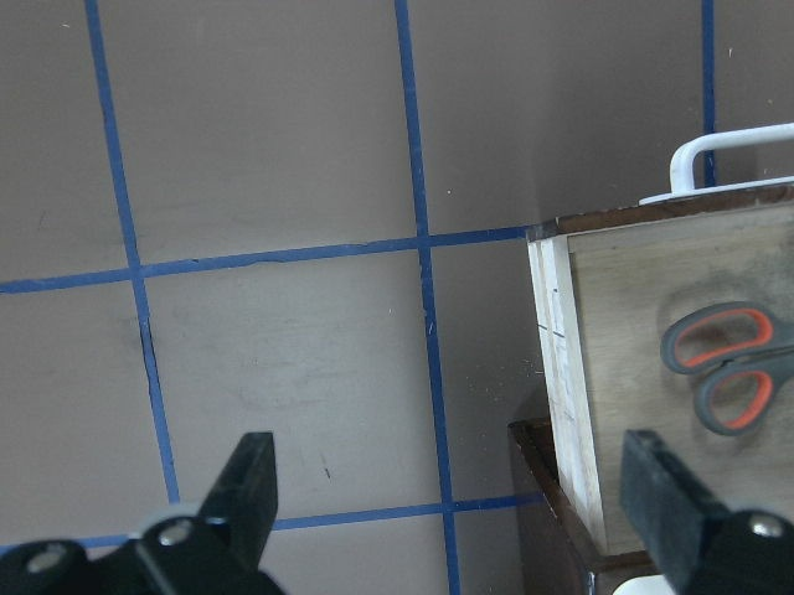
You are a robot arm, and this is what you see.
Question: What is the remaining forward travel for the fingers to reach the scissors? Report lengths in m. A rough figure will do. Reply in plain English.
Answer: The fingertips would come level with the scissors after a forward move of 0.22 meters.

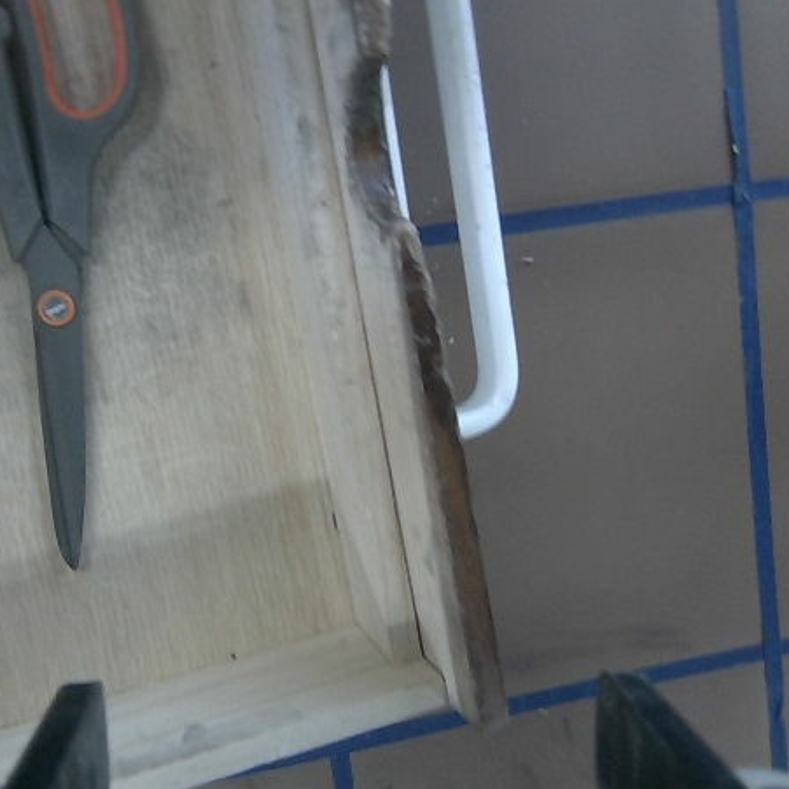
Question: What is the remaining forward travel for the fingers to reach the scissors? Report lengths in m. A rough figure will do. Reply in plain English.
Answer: The fingertips would come level with the scissors after a forward move of 0.08 meters.

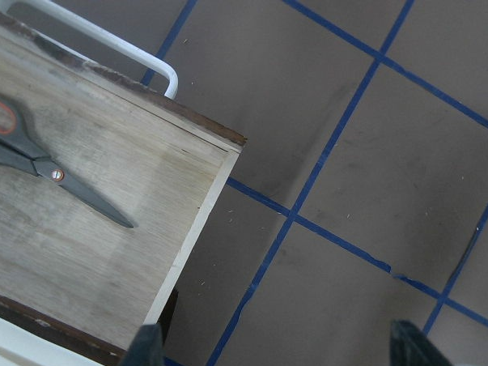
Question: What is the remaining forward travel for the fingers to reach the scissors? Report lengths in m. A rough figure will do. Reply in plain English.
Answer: The fingertips would come level with the scissors after a forward move of 0.18 meters.

